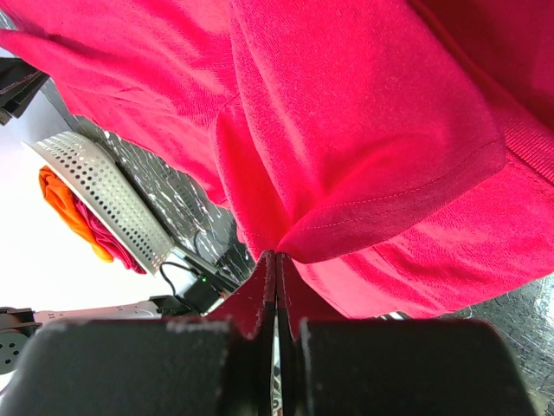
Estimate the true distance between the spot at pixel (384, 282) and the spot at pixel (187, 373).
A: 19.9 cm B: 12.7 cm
A
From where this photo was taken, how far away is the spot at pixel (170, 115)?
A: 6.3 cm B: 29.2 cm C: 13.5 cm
B
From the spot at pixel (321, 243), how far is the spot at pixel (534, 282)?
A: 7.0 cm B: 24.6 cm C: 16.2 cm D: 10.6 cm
D
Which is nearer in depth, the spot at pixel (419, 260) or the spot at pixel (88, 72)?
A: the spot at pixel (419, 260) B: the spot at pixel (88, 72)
A
